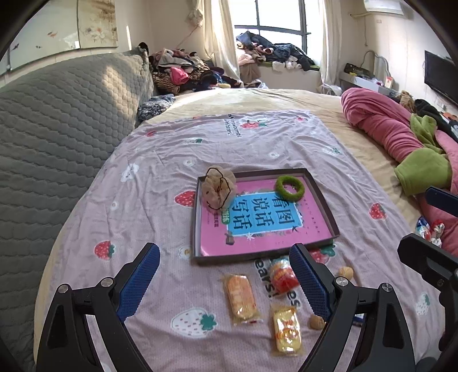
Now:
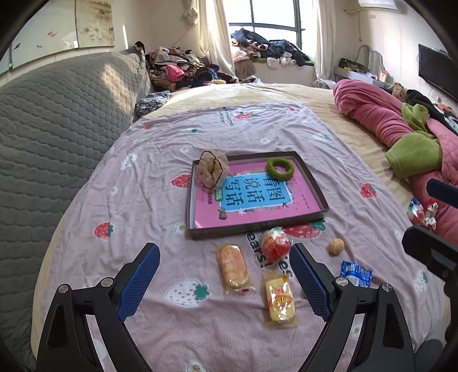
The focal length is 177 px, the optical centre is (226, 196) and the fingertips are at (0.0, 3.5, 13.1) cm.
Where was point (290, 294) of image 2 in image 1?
[297, 326]
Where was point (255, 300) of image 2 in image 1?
[262, 331]
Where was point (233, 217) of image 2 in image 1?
[240, 242]
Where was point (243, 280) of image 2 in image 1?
[251, 313]
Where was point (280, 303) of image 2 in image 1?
[288, 335]
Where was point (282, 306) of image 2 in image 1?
[289, 338]
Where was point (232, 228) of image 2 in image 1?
[240, 256]
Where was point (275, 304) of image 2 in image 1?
[282, 336]
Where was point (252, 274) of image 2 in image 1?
[260, 304]
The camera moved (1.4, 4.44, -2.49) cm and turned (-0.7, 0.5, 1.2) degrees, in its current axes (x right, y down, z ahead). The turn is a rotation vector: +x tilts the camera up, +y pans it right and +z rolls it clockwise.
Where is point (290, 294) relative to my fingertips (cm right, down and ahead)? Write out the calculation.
In image 1: (297, 326)
Lens distortion: too large to triangulate
Estimated depth ≈ 22.8 cm
Right of the camera ≈ 9.8 cm
Down from the camera ≈ 15.0 cm
Offset = (right, down, depth) - fingertips = (9.8, 15.0, 22.8) - (0.0, 3.5, 13.1) = (9.8, 11.5, 9.7) cm
Between the fingers? no
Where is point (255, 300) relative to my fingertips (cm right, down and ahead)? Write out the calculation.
In image 1: (262, 331)
Lens distortion: too large to triangulate
Estimated depth ≈ 24.6 cm
Right of the camera ≈ 4.7 cm
Down from the camera ≈ 16.7 cm
Offset = (right, down, depth) - fingertips = (4.7, 16.7, 24.6) - (0.0, 3.5, 13.1) = (4.7, 13.2, 11.5) cm
Between the fingers? no
